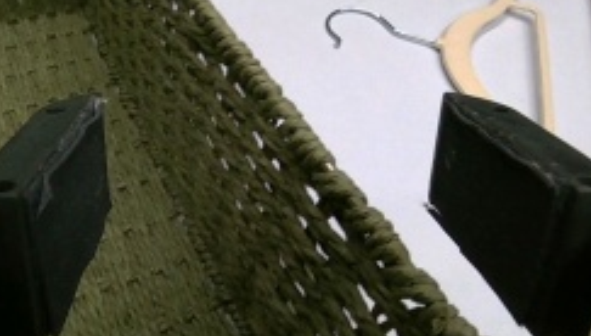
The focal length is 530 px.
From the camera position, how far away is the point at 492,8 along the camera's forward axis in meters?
0.424

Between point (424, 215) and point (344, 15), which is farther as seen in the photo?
point (344, 15)

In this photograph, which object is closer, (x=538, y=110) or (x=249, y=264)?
(x=249, y=264)

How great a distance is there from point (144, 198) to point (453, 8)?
29.4 centimetres

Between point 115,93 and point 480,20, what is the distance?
0.280 metres

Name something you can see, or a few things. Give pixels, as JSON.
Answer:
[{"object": "hanger", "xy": [572, 47]}]

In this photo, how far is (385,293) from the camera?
0.126m

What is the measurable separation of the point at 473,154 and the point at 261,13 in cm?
30.2

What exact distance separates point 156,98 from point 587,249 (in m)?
0.195

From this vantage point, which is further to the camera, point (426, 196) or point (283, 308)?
point (426, 196)

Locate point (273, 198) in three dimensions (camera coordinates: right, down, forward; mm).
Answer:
(-7, 9, 162)

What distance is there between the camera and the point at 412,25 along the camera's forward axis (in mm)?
395

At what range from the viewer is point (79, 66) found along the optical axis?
302 mm

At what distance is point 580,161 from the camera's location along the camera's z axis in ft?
0.274

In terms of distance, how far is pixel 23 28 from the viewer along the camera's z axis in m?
0.313

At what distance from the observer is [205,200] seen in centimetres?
21.7

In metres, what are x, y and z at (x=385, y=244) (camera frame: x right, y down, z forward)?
(0.020, 0.017, 0.122)

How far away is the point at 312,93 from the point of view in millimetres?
328
